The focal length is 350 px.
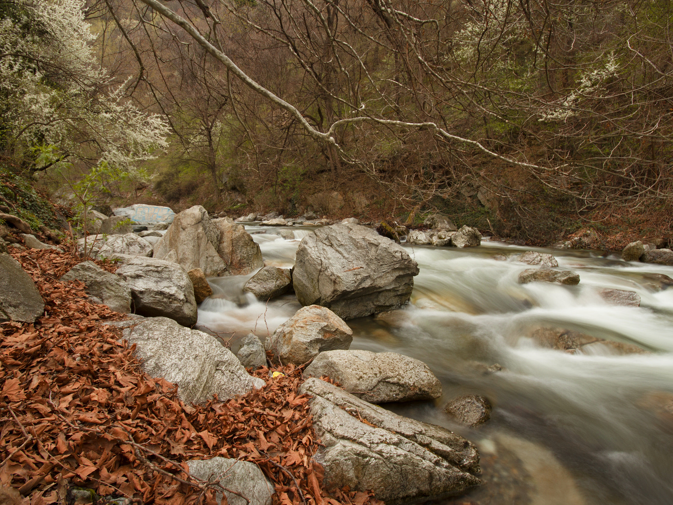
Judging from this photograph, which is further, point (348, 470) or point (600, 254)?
point (600, 254)

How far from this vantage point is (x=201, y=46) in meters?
2.19

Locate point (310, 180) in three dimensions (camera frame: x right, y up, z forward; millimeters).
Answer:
(-1475, 4117, 19614)

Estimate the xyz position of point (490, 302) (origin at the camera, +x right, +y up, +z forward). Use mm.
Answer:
(2990, -963, 6827)

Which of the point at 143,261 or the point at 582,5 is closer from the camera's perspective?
the point at 582,5

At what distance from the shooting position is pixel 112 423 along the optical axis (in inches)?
71.8

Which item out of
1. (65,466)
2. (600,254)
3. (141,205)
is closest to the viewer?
(65,466)

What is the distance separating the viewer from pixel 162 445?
1.85 meters

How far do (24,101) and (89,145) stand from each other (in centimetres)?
260

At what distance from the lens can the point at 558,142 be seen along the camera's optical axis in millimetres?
10558

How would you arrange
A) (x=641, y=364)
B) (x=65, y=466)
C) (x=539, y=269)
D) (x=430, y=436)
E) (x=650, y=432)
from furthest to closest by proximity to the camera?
(x=539, y=269), (x=641, y=364), (x=650, y=432), (x=430, y=436), (x=65, y=466)

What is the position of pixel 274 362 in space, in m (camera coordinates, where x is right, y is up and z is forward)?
(-0.67, -1.18, 3.69)

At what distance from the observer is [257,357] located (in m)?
3.48

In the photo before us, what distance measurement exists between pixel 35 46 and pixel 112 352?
1331 centimetres

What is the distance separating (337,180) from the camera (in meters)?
17.1

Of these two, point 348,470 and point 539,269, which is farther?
point 539,269

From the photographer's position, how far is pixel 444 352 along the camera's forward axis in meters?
4.93

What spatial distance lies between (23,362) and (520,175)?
13710 millimetres

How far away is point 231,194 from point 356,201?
10009 mm

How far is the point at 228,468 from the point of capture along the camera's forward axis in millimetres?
1848

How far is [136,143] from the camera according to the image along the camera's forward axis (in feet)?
43.6

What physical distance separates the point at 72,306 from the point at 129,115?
40.2 feet

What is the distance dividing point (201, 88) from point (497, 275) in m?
7.03
